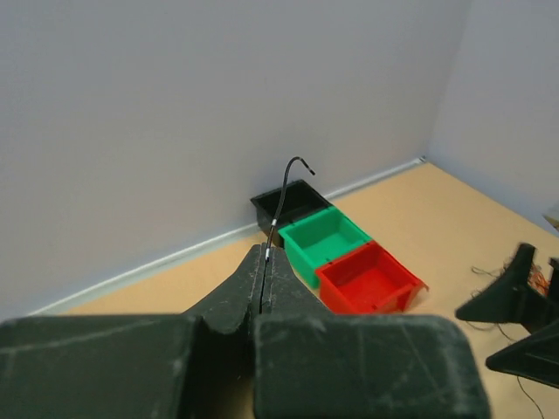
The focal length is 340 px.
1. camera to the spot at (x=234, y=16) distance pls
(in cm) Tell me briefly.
Maybe 52.8 centimeters.
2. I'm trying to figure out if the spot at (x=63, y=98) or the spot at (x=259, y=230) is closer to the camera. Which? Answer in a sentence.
The spot at (x=63, y=98) is nearer the lens.
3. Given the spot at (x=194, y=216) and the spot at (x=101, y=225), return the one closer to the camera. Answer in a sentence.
The closer one is the spot at (x=101, y=225).
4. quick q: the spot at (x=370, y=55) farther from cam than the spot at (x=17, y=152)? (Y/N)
Y
